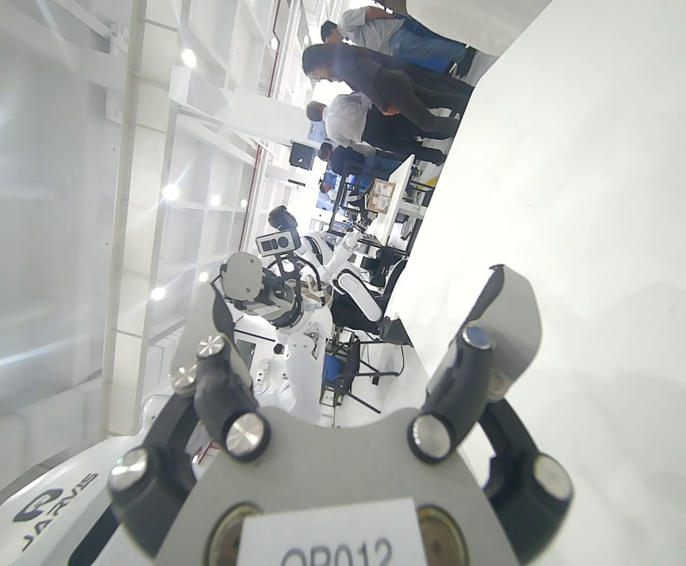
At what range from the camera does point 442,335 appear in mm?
405

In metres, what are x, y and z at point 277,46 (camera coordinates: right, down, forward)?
(-1.454, -3.814, 4.161)

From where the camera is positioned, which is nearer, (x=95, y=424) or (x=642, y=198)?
(x=642, y=198)

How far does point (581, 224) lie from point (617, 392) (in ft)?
0.44

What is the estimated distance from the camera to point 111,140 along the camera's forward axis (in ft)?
8.94

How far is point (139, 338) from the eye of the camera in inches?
127.99

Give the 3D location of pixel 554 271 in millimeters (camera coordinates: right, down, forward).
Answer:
(181, 6, 222)

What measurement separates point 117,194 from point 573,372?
408.6 cm

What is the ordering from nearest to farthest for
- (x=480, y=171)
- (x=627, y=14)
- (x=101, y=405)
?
(x=627, y=14), (x=480, y=171), (x=101, y=405)

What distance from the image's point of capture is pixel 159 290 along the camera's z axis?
3562 millimetres

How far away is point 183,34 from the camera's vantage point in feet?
8.77

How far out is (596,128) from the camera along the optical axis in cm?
21.6

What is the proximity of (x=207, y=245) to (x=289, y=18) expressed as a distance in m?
4.16

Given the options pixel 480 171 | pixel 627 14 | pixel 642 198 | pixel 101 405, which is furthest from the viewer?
pixel 101 405

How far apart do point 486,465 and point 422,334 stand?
27.4 centimetres

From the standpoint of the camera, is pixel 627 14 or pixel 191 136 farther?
pixel 191 136

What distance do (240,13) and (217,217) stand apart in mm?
3030

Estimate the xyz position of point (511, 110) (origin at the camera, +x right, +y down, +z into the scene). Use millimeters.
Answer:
(230, -237, 366)

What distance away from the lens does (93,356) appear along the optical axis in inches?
123.86

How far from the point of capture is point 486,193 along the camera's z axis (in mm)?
379

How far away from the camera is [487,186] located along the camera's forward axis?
38.1cm

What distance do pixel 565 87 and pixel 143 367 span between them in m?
4.81

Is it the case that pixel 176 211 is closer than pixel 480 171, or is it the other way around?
pixel 480 171
